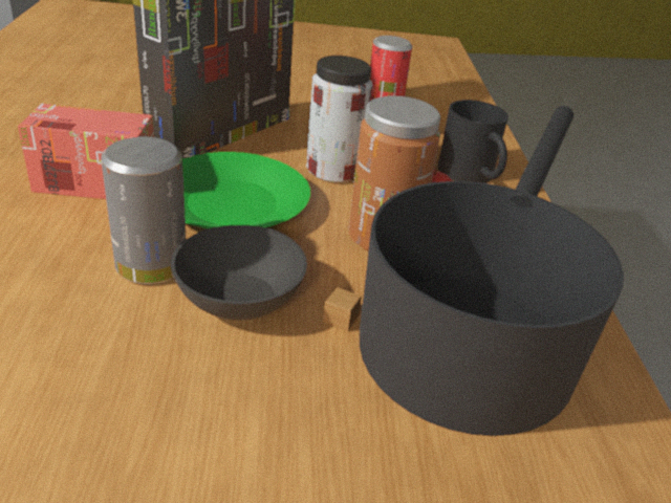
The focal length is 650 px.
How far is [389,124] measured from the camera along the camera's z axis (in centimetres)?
59.8

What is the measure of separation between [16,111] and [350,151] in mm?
457

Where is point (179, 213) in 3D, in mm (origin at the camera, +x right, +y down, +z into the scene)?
(-139, -34, 587)

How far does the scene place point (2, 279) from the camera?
59.9 centimetres

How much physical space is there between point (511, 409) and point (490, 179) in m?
0.43

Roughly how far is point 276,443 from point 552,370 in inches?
8.15

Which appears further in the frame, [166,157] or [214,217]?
[214,217]

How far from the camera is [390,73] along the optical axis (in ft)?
2.80

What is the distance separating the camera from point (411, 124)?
0.60 m

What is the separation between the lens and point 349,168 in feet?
2.58

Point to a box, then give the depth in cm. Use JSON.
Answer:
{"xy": [74, 147], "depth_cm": 68.7}

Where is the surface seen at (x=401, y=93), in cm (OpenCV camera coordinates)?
(8.9, -21.5, 87.7)

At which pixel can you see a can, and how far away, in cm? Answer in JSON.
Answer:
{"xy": [145, 206], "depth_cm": 55.8}

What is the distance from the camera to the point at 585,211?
246.7 centimetres

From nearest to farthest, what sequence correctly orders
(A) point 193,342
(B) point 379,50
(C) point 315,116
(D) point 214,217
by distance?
(A) point 193,342 < (D) point 214,217 < (C) point 315,116 < (B) point 379,50

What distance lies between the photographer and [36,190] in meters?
0.72

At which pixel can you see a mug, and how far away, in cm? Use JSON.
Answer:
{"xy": [474, 141], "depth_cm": 79.7}

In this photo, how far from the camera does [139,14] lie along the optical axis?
0.72m

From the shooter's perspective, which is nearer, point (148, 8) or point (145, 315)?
point (145, 315)

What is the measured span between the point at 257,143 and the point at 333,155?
14.5 centimetres

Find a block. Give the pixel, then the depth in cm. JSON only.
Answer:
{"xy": [342, 309], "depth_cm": 56.9}
